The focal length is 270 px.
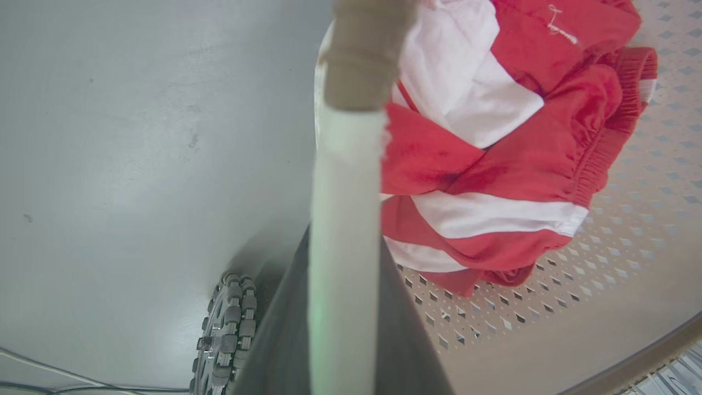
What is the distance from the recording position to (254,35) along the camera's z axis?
0.713ft

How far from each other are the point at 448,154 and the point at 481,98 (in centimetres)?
4.9

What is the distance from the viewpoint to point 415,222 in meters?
0.203

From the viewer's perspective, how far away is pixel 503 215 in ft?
0.604

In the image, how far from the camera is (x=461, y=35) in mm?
180

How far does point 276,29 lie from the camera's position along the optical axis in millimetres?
218

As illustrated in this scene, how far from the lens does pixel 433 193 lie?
201 millimetres

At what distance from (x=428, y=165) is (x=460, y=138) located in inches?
1.19

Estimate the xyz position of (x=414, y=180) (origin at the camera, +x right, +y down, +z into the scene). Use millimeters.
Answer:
(47, -5, 194)

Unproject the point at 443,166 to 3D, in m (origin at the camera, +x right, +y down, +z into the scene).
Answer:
(0.068, -0.016, 0.197)

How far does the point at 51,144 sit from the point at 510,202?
0.374 m

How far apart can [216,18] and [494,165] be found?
241 millimetres

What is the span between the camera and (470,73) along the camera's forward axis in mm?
190

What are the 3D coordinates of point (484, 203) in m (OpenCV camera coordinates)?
(0.093, 0.011, 0.185)

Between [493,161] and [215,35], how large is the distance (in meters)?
0.234

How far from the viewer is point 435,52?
182mm

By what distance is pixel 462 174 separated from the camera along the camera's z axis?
201 millimetres
